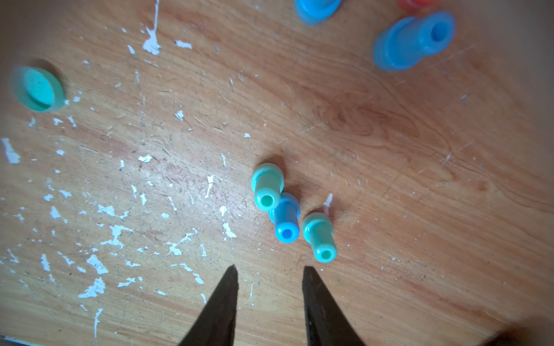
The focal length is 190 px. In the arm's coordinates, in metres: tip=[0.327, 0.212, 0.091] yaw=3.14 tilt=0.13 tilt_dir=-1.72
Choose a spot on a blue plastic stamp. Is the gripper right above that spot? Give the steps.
Blue plastic stamp: at (414, 39)
Where the gripper would land: (271, 222)
Offset right in the image ≈ 0.074 m
Offset up in the image ≈ 0.105 m
Image right, in the arm's axes = (cos(yaw), sin(yaw)) = (cos(3.14), sin(3.14)) = (-1.000, 0.002)
Image up, in the arm's axes = (-sin(yaw), cos(yaw)) = (-0.002, -1.000)
Move = offset right × image right + offset up × image up = 0.074 × (-1.000, 0.002) + 0.105 × (-0.002, -1.000) = (-0.074, -0.105) m
New position = tip + move = (0.327, 0.212) + (-0.074, -0.105) = (0.253, 0.107) m
Distance to move = √((-0.074)² + (-0.105)²) = 0.128 m
Lined up (within 0.02 m)? 0.128 ≥ 0.02, so no
